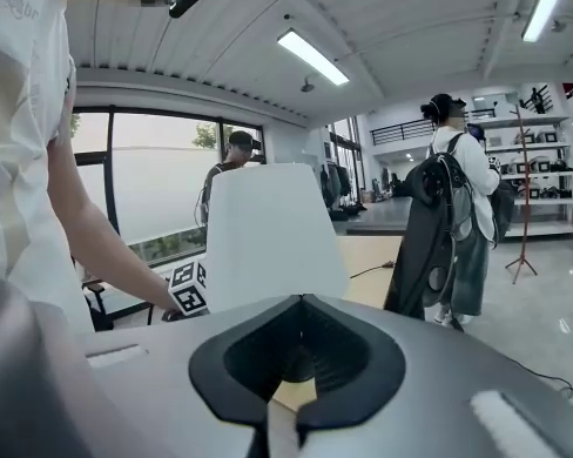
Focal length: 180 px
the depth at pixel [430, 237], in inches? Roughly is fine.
16 in
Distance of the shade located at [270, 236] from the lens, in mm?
186 mm
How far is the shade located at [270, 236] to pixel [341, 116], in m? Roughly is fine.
4.16 m
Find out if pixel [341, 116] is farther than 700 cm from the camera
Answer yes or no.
no
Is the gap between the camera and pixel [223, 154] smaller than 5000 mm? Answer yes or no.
yes
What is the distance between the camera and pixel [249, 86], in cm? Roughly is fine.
233 cm
